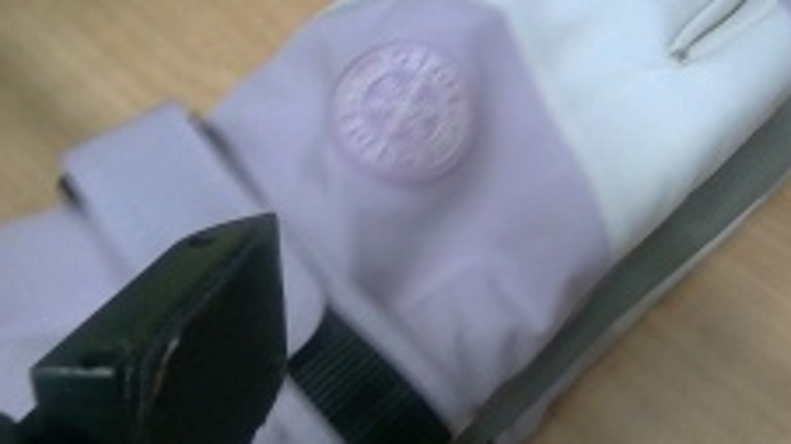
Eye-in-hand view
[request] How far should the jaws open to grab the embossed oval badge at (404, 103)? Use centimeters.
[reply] 2.8 centimeters
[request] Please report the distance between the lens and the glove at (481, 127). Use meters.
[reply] 0.156 meters
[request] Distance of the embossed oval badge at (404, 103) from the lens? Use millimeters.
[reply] 152 millimeters
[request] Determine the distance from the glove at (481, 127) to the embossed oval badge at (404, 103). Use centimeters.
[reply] 1.6 centimeters
